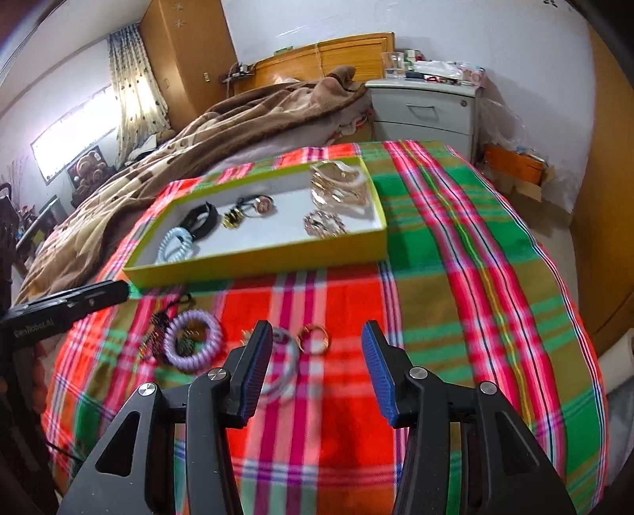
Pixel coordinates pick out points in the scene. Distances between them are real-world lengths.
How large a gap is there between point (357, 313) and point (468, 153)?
811 mm

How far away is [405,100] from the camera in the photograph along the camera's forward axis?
0.66 meters

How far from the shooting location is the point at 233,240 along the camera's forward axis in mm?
250

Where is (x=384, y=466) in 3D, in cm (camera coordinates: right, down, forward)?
(3.7, 10.6, 9.3)

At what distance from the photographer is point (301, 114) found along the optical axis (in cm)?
66.8

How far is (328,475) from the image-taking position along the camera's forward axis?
95 millimetres

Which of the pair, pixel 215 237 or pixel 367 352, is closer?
pixel 367 352

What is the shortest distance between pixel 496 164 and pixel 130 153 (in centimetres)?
286.7

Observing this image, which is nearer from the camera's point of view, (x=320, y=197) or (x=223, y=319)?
(x=223, y=319)

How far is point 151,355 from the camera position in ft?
0.55

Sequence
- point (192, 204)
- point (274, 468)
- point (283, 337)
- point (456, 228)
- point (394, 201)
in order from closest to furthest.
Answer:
point (274, 468) → point (283, 337) → point (456, 228) → point (394, 201) → point (192, 204)

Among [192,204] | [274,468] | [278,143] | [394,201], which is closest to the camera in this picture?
[274,468]

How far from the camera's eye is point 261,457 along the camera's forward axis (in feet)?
0.34

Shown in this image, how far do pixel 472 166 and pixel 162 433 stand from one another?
40.6 centimetres

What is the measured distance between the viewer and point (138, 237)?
1.055 feet

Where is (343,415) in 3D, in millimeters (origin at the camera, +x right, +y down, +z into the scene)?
(16, 85, 120)

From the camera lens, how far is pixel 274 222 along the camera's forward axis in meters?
0.26

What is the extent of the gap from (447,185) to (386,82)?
0.70 metres

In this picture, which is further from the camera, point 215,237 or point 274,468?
point 215,237

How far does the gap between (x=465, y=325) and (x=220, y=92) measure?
226.4 centimetres

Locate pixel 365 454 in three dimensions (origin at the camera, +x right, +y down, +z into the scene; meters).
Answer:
(0.027, 0.102, 0.101)

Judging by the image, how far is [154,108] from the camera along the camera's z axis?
1.70 m

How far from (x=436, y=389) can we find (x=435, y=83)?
0.90 meters
